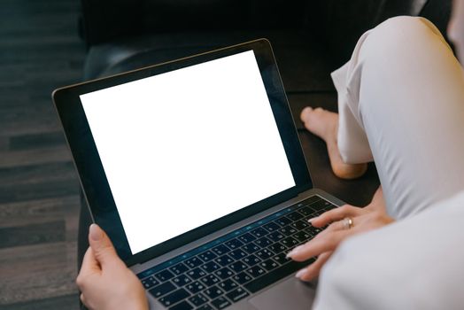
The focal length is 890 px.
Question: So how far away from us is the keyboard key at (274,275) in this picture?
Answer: Around 1077 mm

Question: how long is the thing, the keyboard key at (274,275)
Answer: Around 87 mm

